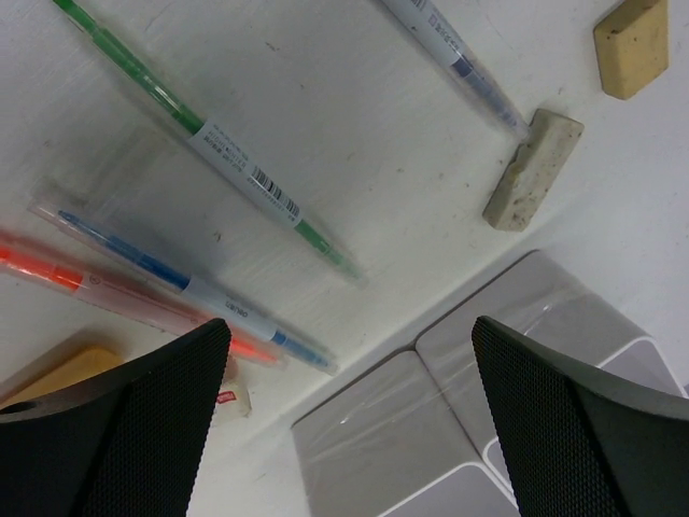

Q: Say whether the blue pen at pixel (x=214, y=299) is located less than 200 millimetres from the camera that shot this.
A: Yes.
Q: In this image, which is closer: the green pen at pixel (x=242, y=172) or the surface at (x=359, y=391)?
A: green pen at pixel (x=242, y=172)
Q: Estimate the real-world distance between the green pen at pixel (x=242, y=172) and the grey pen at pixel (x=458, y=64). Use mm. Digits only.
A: 83
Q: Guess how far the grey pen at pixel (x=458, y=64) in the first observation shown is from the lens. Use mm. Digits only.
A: 146
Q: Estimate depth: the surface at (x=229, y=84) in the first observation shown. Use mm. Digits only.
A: 126
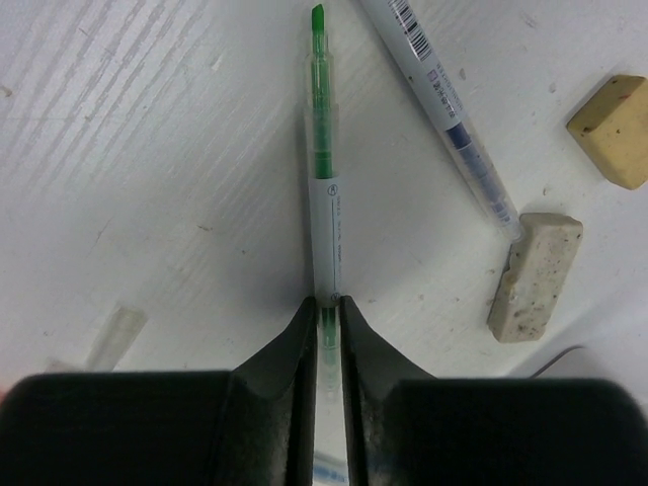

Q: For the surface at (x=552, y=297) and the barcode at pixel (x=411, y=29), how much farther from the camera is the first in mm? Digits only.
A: 50
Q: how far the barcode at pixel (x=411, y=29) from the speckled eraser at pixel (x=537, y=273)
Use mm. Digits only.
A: 97
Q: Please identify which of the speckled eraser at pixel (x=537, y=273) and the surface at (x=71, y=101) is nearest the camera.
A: surface at (x=71, y=101)
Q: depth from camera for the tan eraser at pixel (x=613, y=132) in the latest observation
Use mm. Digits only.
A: 124
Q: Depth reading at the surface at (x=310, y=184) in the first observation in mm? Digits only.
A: 158
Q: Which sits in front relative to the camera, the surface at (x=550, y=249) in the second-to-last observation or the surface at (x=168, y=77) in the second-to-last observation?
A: surface at (x=168, y=77) in the second-to-last observation
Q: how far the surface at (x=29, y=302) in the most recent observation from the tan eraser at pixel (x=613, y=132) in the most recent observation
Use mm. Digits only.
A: 197
